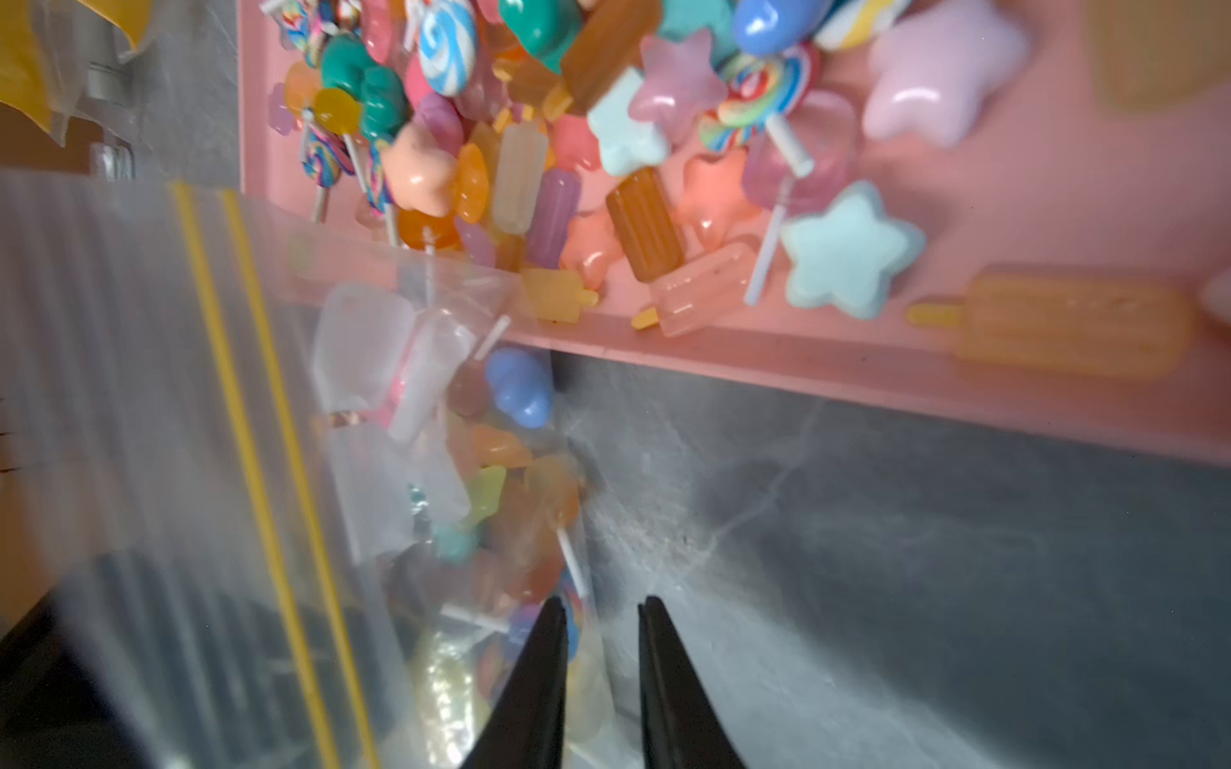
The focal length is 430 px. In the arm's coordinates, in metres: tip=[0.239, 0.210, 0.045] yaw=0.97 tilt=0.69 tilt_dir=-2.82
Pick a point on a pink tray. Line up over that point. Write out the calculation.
Pink tray: pixel (1071, 185)
Spot straight below the gripper: (673, 553)
Error right in the picture ≈ 0.075 m
Error up in the picture ≈ 0.083 m
Picture right, in the arm's axes = (cos(yaw), sin(yaw)) = (cos(0.97), sin(0.97)) = (0.565, 0.825)
Picture up, in the arm's axes = (-sin(yaw), cos(yaw)) = (-0.825, 0.565)
Move = error right · picture right + error up · picture up = 0.075 · (0.565, 0.825) + 0.083 · (-0.825, 0.565) = (-0.026, 0.109) m
New position = tip + move = (0.239, 0.210) + (-0.026, 0.109) = (0.213, 0.319) m
Length of the move = √((-0.026)² + 0.109²) = 0.112 m
Lined up to begin with (within 0.02 m)? 0.112 ≥ 0.02, so no
